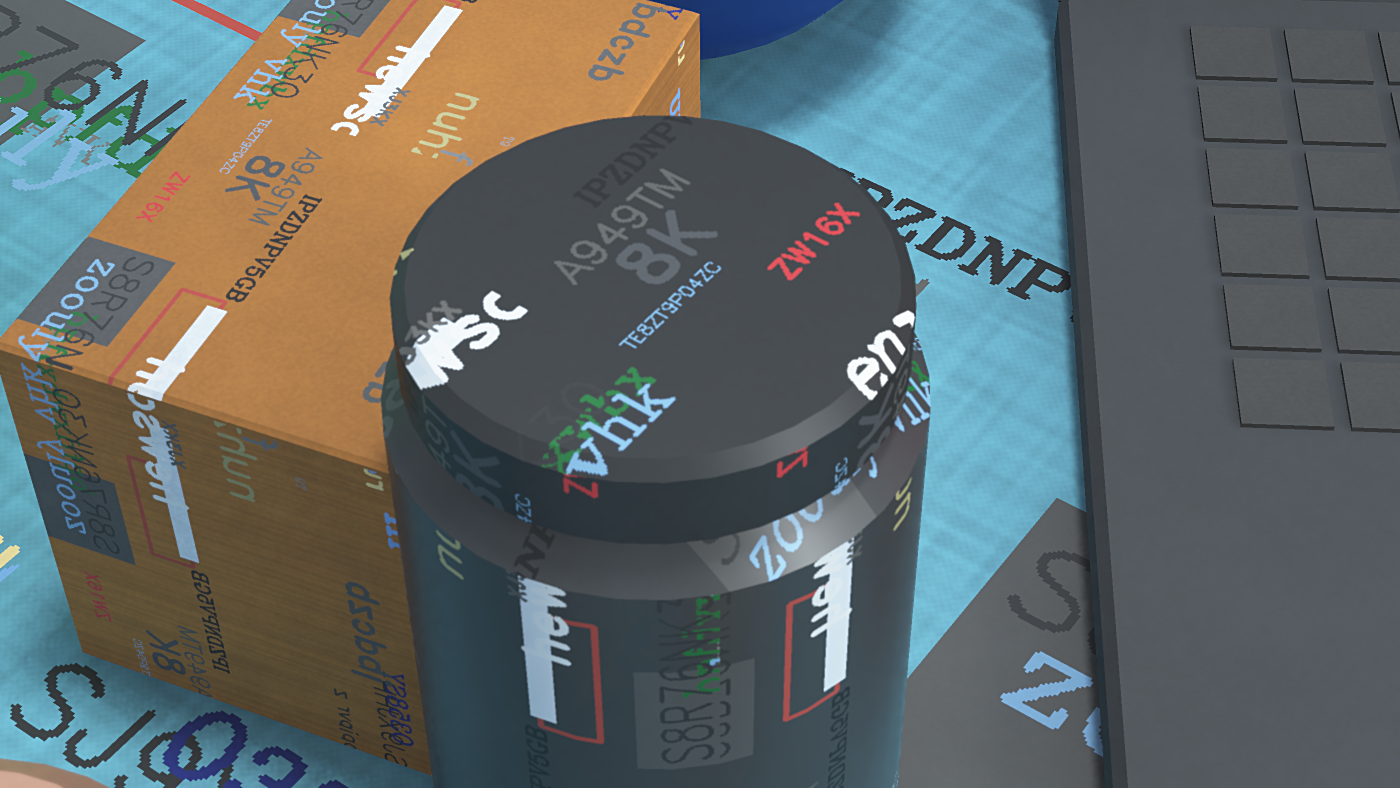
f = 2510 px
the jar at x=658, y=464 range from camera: 291 mm.
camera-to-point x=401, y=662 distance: 380 mm.
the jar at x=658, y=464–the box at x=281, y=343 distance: 93 mm.
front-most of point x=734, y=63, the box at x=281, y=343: The box at x=281, y=343.
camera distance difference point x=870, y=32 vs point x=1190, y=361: 85 mm.
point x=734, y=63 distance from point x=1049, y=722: 177 mm.
